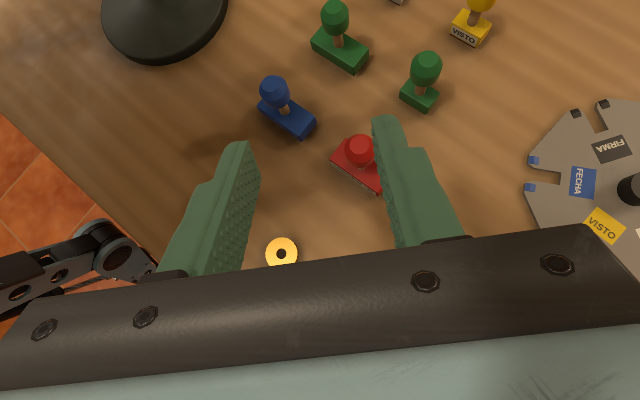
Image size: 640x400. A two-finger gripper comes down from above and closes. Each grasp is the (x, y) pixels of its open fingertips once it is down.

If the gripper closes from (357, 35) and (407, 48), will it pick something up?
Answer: No

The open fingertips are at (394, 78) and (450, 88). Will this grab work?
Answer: Yes

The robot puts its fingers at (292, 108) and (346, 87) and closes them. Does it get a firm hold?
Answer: No

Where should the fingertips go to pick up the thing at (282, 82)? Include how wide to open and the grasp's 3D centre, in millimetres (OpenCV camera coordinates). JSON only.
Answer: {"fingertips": [[251, 116], [312, 94]], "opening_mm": 55, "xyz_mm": [-32, -80, 302]}

